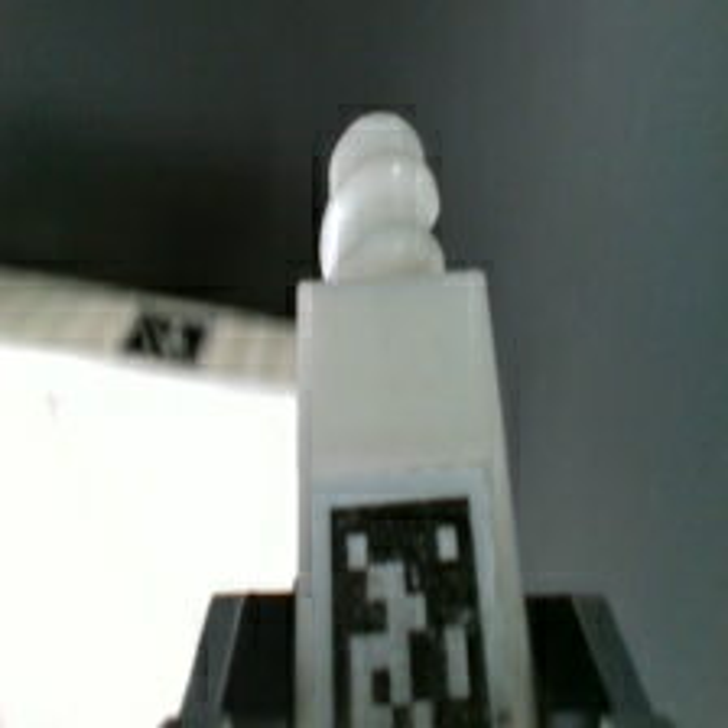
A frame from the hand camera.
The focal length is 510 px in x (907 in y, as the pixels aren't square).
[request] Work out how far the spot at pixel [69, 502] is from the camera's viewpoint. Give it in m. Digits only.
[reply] 0.177
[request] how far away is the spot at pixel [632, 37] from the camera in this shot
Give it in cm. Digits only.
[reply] 16.3
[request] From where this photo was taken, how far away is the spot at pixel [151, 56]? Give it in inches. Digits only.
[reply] 6.1
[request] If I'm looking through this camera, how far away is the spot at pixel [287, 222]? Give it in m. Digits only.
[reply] 0.167
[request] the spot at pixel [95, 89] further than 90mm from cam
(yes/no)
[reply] yes
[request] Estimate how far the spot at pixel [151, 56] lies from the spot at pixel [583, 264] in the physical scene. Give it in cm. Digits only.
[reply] 14.5
